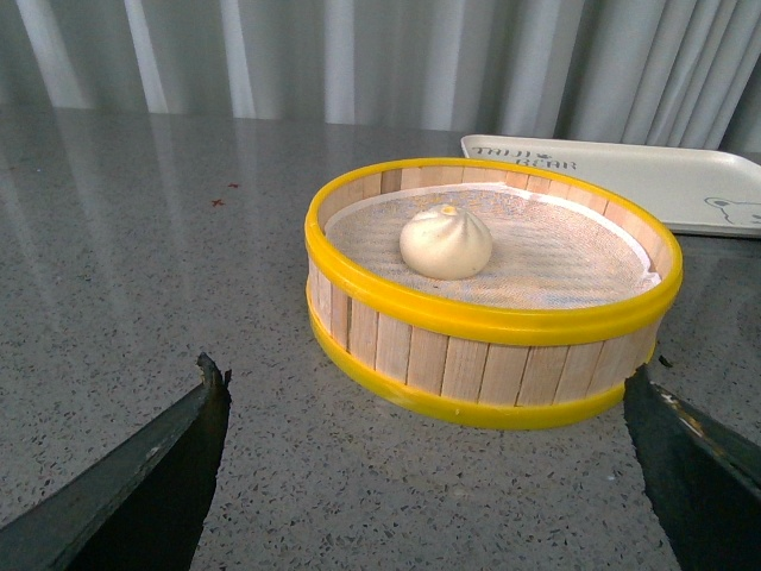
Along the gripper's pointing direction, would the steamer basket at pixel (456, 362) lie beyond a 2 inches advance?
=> yes
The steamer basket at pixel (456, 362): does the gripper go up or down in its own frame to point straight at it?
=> down
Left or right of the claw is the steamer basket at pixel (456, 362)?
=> right
